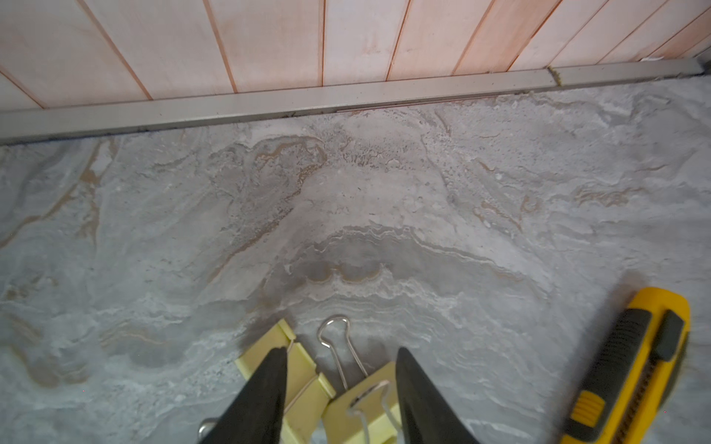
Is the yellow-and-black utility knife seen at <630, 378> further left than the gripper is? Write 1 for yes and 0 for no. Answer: 0
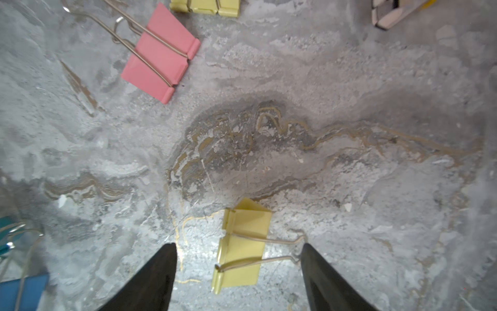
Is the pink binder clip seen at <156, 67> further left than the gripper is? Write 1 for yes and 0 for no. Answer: 1
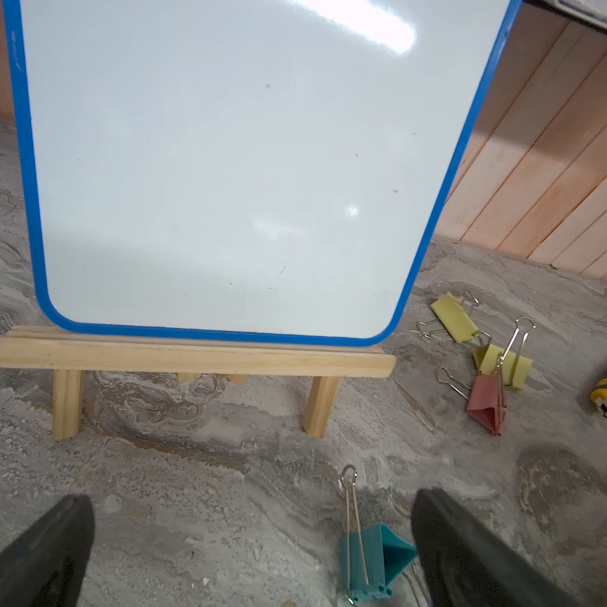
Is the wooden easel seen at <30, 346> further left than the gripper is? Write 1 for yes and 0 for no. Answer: 1
